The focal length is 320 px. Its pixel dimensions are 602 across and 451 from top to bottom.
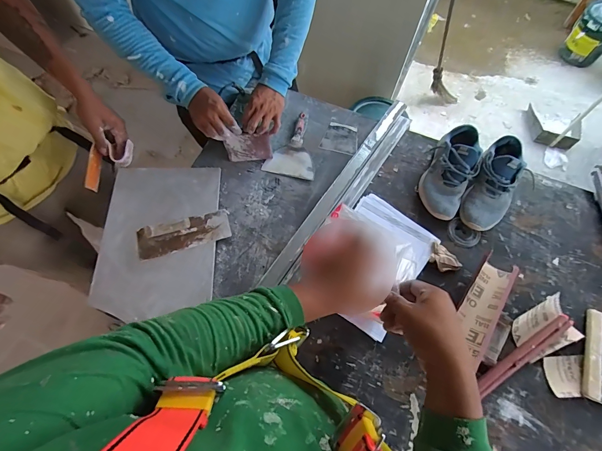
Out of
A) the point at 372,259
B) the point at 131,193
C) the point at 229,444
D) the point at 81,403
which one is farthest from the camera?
the point at 131,193

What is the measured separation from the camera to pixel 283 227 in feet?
2.67

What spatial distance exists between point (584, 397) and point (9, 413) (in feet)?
2.99

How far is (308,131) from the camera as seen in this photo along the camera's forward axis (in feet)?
3.01

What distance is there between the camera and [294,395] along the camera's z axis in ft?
1.21

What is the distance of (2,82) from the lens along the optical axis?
0.59 metres

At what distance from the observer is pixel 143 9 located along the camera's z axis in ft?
2.52

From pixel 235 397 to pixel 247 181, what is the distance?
0.60 m

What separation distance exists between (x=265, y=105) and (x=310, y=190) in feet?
0.79

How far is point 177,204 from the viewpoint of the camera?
0.80 metres

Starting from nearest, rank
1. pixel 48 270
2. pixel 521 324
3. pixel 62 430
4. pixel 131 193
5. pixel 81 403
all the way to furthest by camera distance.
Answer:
pixel 62 430
pixel 81 403
pixel 521 324
pixel 131 193
pixel 48 270

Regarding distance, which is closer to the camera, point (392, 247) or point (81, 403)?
point (81, 403)

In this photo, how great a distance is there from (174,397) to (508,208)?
86.6 centimetres

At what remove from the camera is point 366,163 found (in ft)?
2.87

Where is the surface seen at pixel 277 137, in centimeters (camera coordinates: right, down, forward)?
(-6.5, -24.6, 90.5)

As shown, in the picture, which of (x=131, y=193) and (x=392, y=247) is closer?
(x=392, y=247)

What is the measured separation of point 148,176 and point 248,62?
0.42 m

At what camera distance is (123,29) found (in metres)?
0.68

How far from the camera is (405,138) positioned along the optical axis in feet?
3.04

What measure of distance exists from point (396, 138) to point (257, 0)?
0.50 meters

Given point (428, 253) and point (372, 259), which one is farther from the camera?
point (428, 253)

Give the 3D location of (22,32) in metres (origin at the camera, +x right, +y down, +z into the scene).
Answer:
(-0.552, -0.383, 0.642)

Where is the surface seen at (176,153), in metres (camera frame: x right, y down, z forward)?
(-0.703, -0.404, 1.827)
